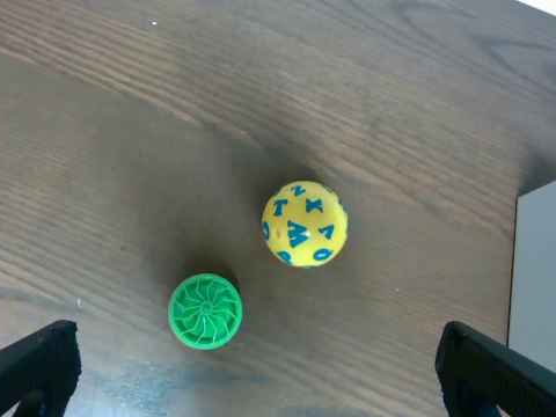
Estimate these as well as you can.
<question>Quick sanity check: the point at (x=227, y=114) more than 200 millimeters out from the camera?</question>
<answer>Yep</answer>
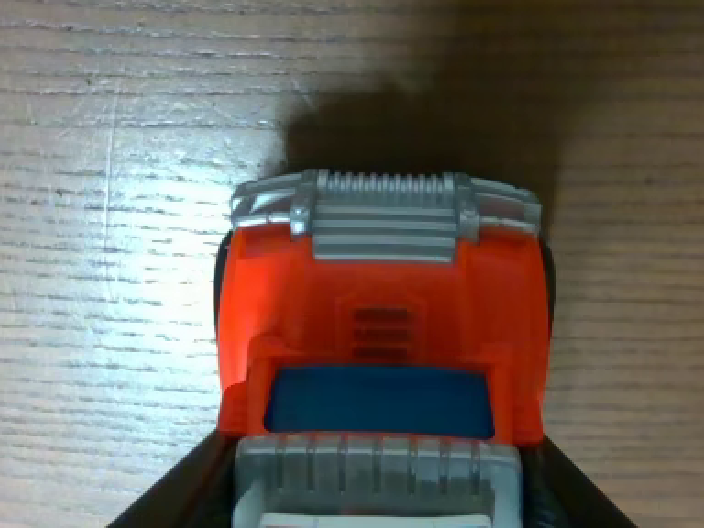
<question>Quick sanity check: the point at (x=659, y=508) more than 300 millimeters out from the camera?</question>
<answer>Nope</answer>
